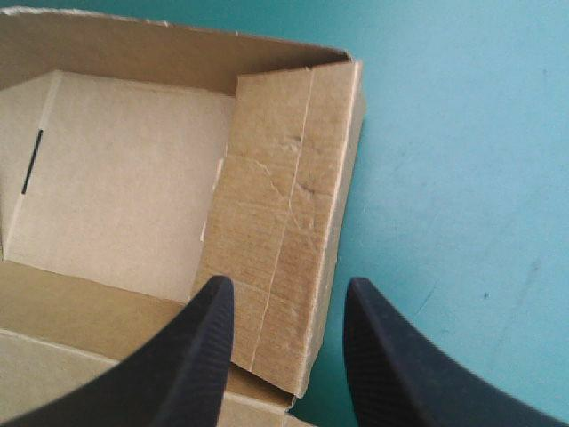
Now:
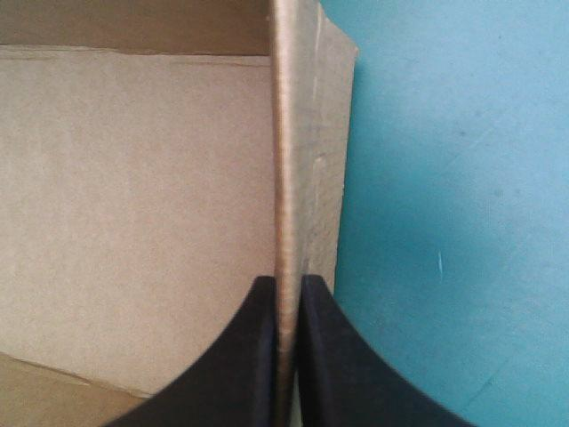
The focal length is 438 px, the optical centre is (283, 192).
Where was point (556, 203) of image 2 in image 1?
[456, 184]
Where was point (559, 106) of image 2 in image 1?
[452, 133]
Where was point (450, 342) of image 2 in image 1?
[405, 271]
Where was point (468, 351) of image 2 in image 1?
[416, 275]
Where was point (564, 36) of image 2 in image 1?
[451, 98]
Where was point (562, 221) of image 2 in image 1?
[460, 194]
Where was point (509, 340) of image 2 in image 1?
[438, 266]
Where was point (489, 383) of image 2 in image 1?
[429, 294]
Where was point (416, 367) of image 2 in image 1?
[386, 289]
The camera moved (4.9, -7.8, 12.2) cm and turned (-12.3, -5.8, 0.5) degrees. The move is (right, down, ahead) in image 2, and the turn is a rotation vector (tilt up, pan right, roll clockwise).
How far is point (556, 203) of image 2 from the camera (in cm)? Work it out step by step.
Same point in image 1: (456, 184)
Lens distortion: small
Without the rotation = (456, 184) rotated by (12.3, 5.8, -0.5) degrees = (515, 83)
Parallax in y = 83 - 203 = -120 px
Pixels from centre = 83 - 192 = -109 px
Depth = (focal length * move down - pixels from centre * move ahead) / parallax = (438 * (-7.8) - (-109) * 12.2) / (-120) = (-3416.4 - (-1329.8)) / (-120) = -2086.6 / (-120) = 17.4 cm
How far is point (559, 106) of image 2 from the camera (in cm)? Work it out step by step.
Same point in image 1: (452, 133)
Lens distortion: small
Without the rotation = (452, 133) rotated by (12.3, 5.8, -0.5) degrees = (516, 25)
Parallax in y = 25 - 106 = -81 px
Pixels from centre = 25 - 192 = -167 px
Depth = (focal length * move down - pixels from centre * move ahead) / parallax = (438 * (-7.8) - (-167) * 12.2) / (-81) = (-3416.4 - (-2037.4)) / (-81) = -1379 / (-81) = 17.0 cm
